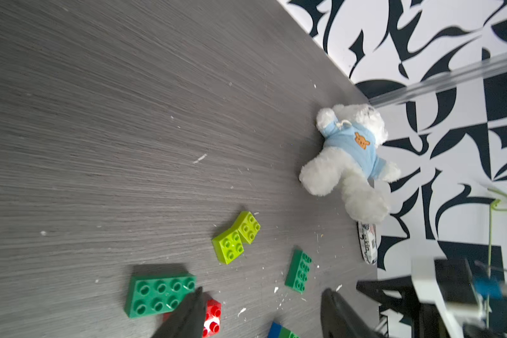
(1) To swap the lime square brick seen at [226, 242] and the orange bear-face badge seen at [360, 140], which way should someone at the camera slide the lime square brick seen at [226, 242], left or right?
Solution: Right
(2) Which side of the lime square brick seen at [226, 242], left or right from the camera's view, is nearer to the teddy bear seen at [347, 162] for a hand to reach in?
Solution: Right
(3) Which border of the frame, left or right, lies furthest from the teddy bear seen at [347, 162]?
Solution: Left
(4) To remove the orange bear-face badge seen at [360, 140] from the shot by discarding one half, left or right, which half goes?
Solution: Right
